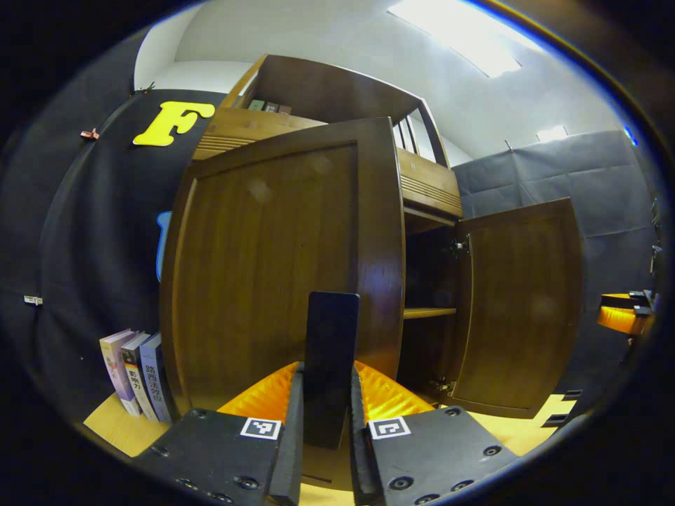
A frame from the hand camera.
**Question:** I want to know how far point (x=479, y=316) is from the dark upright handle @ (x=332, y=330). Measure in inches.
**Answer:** 16.7

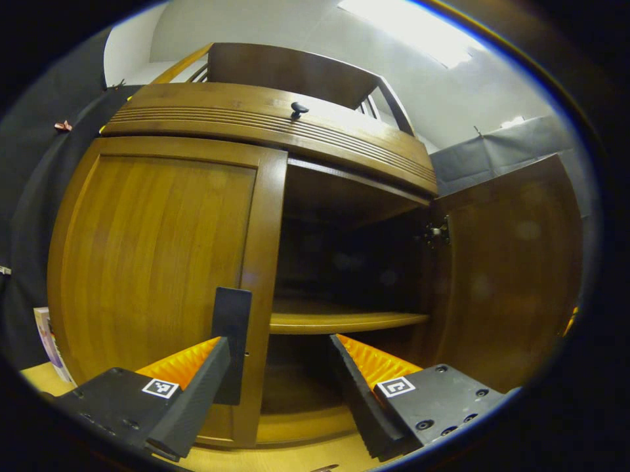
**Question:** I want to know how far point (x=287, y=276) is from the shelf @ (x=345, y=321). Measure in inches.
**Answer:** 13.3

